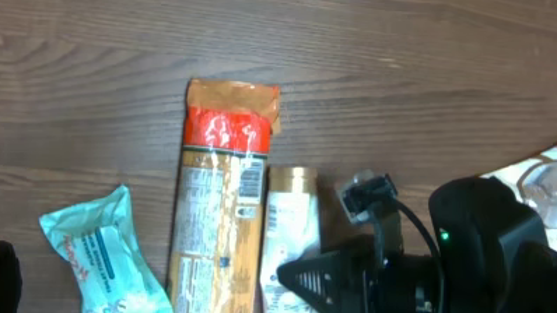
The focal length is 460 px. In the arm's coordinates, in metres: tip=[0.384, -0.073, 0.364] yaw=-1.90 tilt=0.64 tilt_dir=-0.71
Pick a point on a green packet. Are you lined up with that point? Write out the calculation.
Green packet: at (90, 231)
Where the gripper would land if it went straight down: (152, 187)
Gap right in the image ≈ -0.055 m
Gap up in the image ≈ -0.038 m
Image right, in the arm's axes = (cos(yaw), sin(yaw)) = (cos(-1.90), sin(-1.90)) = (-0.323, -0.946)
Image up, in the arm's axes = (-sin(yaw), cos(yaw)) = (0.946, -0.323)
Move = gap right × image right + gap up × image up = -0.055 × (-0.323, -0.946) + (-0.038) × (0.946, -0.323) = (-0.018, 0.064) m
Target = tip + move = (0.384, -0.073) + (-0.018, 0.064) = (0.366, -0.009) m
Length of the move = √((-0.018)² + 0.064²) = 0.066 m
Lined up (within 0.02 m)? 0.066 ≥ 0.02, so no
